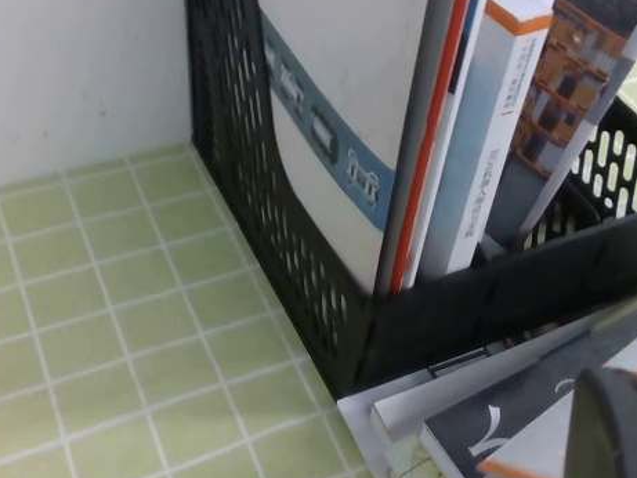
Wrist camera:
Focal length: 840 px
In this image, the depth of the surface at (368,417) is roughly 51 centimetres.
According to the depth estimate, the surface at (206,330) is 57 centimetres from the camera.
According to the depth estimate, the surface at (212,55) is 58 centimetres from the camera.
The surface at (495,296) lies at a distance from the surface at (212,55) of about 25 centimetres.
